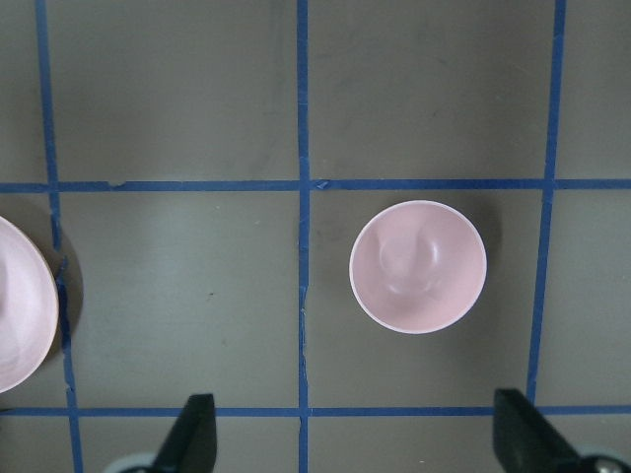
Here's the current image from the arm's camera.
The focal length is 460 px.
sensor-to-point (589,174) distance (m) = 0.43
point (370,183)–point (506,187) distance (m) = 0.13
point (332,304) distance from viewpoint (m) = 0.46
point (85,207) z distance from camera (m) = 0.44
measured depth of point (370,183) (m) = 0.44
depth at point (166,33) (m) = 0.42
